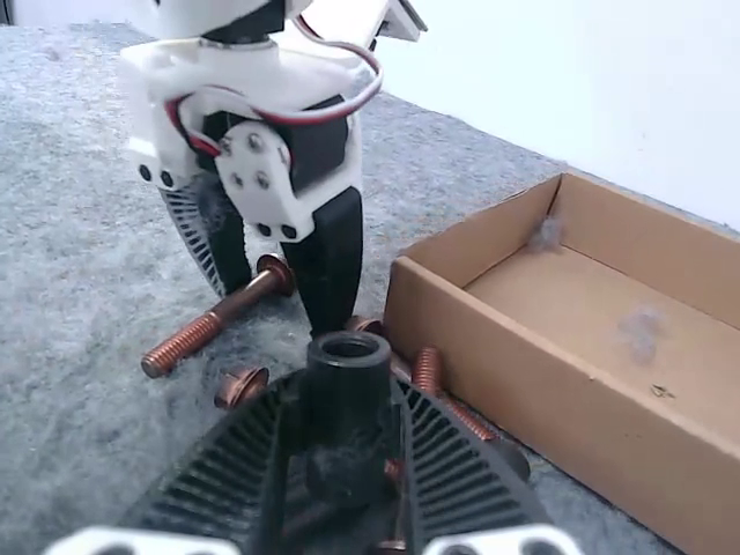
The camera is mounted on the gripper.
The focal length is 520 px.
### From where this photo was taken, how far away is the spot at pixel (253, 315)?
Somewhere near 8.3 in.

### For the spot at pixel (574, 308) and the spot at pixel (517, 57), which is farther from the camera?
The more distant is the spot at pixel (517, 57).

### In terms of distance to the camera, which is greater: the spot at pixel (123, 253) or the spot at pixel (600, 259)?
I think the spot at pixel (600, 259).

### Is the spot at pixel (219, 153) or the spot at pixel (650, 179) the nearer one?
Looks like the spot at pixel (219, 153).

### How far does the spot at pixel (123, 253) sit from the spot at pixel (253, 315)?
Estimated: 2.7 in.

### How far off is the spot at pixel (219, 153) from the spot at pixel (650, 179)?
It's about 13.3 in.

